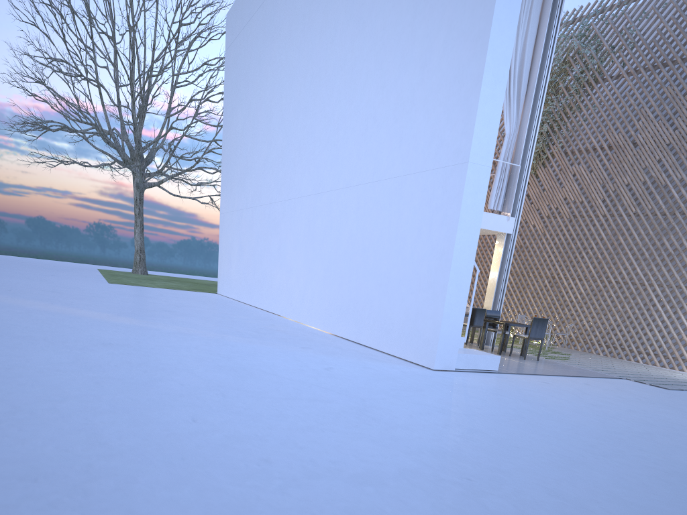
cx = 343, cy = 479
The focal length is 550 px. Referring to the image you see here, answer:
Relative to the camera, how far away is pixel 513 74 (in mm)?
5626

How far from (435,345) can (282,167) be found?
434 centimetres

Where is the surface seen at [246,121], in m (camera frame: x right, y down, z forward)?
(-1.45, -5.37, 8.27)

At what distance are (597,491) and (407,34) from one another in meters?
4.22

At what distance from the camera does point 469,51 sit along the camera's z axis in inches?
142

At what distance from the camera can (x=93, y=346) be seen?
347cm

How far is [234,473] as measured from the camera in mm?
1650

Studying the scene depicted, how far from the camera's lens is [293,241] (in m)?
6.70

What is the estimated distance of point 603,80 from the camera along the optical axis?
274 inches

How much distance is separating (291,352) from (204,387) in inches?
63.3

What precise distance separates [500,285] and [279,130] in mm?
3468

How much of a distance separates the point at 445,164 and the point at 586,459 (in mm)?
2717

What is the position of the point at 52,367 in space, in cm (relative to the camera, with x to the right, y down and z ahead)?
(-145, -56, 276)

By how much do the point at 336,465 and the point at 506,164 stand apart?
18.4 feet

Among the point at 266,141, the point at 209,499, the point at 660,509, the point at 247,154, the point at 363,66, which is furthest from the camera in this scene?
the point at 247,154

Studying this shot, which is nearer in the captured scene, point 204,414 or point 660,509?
point 660,509

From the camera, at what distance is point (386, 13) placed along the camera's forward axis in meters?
4.53

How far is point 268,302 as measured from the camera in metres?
7.72

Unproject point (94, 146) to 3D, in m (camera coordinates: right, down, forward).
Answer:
(-6.61, -8.84, 14.65)

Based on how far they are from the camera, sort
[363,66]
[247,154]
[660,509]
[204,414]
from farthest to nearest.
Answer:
1. [247,154]
2. [363,66]
3. [204,414]
4. [660,509]

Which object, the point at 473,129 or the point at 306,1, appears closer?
the point at 473,129

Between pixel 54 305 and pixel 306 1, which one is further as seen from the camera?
pixel 306 1

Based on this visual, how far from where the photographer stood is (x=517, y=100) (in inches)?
227
